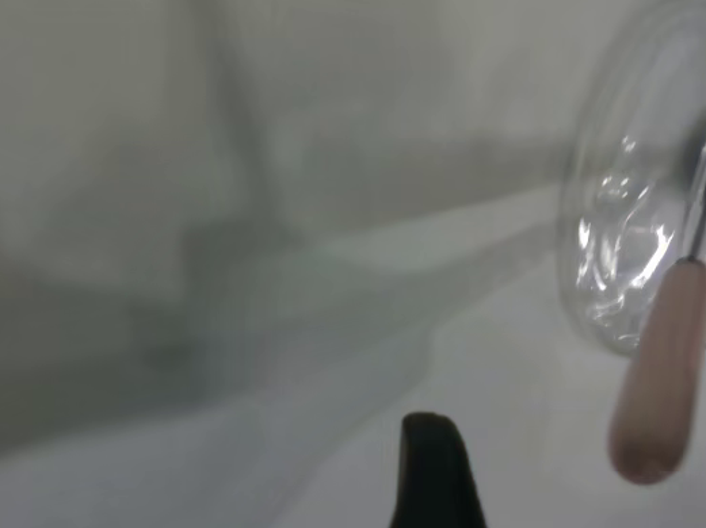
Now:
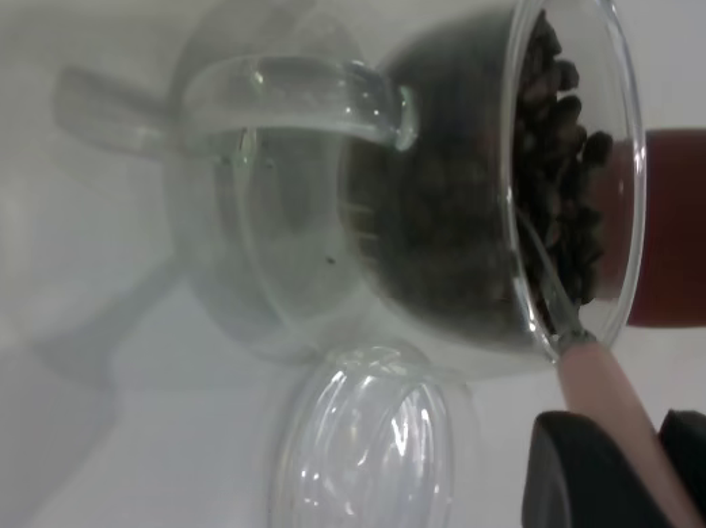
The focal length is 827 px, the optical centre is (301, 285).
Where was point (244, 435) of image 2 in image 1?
[551, 41]
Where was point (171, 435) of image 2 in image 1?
[480, 0]
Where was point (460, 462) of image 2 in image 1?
out of view
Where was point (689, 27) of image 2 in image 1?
out of view
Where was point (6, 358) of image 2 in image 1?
out of view
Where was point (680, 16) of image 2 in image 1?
out of view
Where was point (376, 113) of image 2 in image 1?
out of view
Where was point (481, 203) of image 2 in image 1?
out of view
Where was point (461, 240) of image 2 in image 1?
out of view
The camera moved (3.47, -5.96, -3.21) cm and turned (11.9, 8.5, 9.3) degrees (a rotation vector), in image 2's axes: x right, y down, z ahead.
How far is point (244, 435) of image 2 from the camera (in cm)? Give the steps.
Match in image 1: (551, 41)
Lens distortion: small
With the camera's turn undone = (551, 41) rotated by (-11.9, -8.5, -9.3) degrees = (389, 199)
Shift in y = 199 - 435 = -236 px
Pixels from centre = 199 - 285 = -86 px
Depth = (focal length * move down - pixels from centre * move ahead) / shift = (827 * (-5.96) - (-86) * (-3.21)) / (-236) = (-4928.92 - 276.06) / (-236) = -5204.98 / (-236) = 22.1 cm
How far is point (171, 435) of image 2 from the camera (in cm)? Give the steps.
Match in image 1: (480, 0)
Lens distortion: small
With the camera's turn undone = (480, 0) rotated by (-11.9, -8.5, -9.3) degrees = (318, 171)
Shift in y = 171 - 435 = -264 px
Pixels from centre = 171 - 285 = -114 px
Depth = (focal length * move down - pixels from centre * move ahead) / shift = (827 * (-5.96) - (-114) * (-3.21)) / (-264) = (-4928.92 - 365.94) / (-264) = -5294.86 / (-264) = 20.1 cm
